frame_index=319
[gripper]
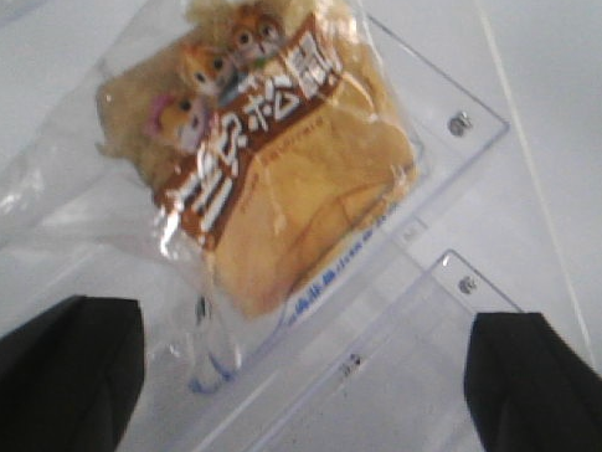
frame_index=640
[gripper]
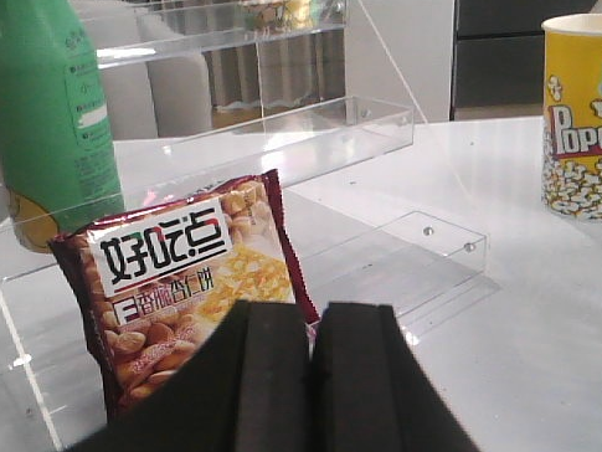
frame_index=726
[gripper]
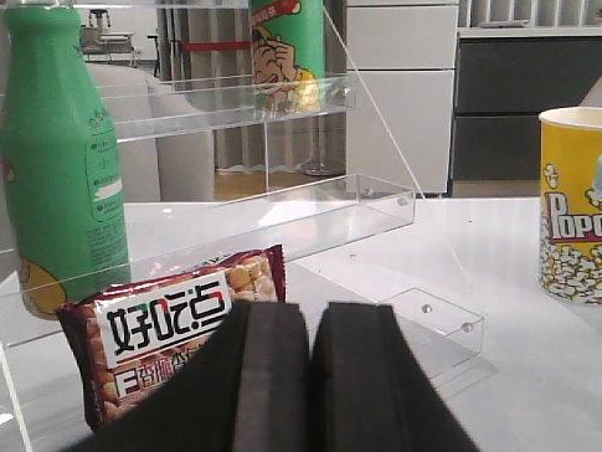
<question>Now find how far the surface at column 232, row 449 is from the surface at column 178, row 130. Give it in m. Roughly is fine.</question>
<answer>0.41</answer>
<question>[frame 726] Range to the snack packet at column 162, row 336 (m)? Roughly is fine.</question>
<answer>0.37</answer>
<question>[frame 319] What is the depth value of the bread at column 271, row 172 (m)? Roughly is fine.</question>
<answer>0.17</answer>
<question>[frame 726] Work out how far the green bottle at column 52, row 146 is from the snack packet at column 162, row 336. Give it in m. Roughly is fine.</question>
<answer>0.13</answer>
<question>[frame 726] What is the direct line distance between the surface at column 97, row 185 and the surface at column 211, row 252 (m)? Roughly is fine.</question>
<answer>0.09</answer>
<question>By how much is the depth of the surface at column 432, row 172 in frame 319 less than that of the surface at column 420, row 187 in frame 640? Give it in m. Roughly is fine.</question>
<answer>0.32</answer>
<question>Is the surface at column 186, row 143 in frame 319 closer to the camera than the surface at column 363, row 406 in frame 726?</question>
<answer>No.</answer>
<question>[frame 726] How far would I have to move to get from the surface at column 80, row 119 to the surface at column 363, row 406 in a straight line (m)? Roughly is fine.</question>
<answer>0.32</answer>
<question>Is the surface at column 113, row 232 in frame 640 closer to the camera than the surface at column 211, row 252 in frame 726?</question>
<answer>Yes.</answer>
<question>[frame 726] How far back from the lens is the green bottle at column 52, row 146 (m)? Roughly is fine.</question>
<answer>0.35</answer>
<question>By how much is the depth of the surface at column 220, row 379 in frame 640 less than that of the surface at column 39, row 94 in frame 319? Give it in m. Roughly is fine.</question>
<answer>0.28</answer>
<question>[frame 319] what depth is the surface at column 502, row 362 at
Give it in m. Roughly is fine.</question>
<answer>0.09</answer>
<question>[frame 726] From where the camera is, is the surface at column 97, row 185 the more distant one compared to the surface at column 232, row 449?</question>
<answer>Yes.</answer>
